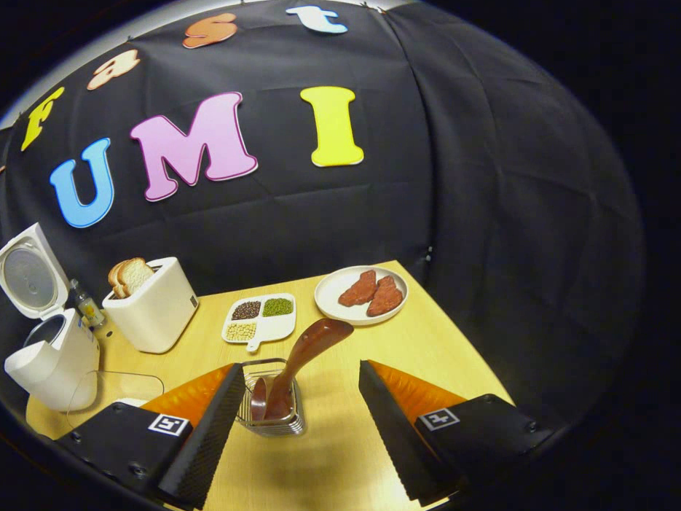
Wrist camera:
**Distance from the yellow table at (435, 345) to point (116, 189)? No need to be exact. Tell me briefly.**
Taking depth into account, point (116, 189) and the yellow table at (435, 345) are 91 centimeters apart.

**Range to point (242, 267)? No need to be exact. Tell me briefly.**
Along the camera's viewing axis, point (242, 267) is 67 centimeters out.

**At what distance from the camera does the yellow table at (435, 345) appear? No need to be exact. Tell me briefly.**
Along the camera's viewing axis, the yellow table at (435, 345) is 34 centimeters out.

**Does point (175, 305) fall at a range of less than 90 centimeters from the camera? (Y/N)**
Y

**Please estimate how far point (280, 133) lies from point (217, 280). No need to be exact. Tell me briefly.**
Measured in 3D, the distance from point (280, 133) to point (217, 280) is 54 centimeters.

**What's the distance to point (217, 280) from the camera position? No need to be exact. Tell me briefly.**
Relative to the camera, point (217, 280) sits at a depth of 66 centimeters.

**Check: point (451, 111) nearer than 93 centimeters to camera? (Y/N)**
Y

